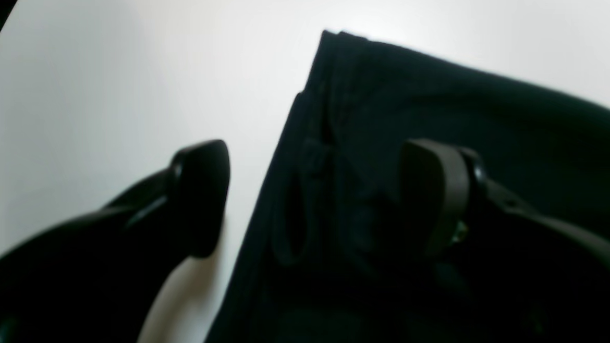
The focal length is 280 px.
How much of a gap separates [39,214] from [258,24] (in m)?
0.166

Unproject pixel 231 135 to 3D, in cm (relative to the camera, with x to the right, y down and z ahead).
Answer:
(-4.1, -2.0, 16.1)

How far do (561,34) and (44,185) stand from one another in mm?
312

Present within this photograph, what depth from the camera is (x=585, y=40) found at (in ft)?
0.516

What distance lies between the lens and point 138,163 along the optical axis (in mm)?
163

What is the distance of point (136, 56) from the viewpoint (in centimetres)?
17.5

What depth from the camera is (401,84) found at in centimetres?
14.1

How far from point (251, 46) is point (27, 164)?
5.79 inches

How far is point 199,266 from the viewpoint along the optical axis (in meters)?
0.148

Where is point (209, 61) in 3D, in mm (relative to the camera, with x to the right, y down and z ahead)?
(-56, -65, 171)

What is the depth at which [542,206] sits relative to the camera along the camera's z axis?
0.133 m

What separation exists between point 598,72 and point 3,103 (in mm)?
353

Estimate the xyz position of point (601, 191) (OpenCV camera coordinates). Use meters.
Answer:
(0.146, 0.010, 0.131)

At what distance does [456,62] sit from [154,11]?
0.599 feet

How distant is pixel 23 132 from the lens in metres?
0.173

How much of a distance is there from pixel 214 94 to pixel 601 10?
237 millimetres

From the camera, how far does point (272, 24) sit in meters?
0.172

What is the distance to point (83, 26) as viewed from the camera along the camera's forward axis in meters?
0.182
